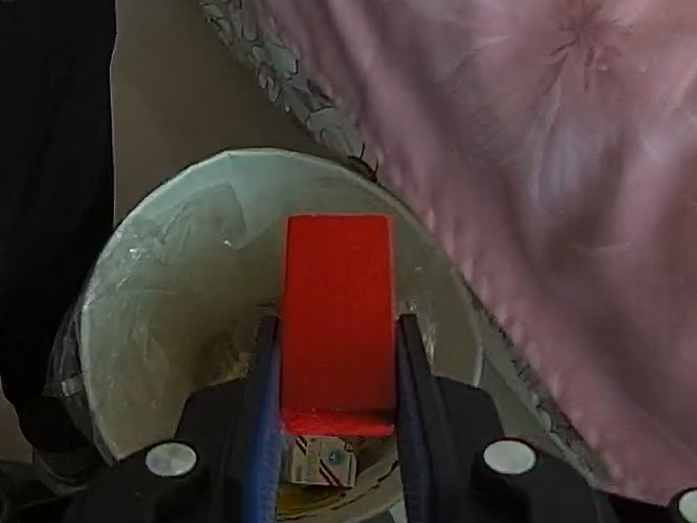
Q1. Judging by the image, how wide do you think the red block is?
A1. 0.020 metres

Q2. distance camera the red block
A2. 0.120 metres

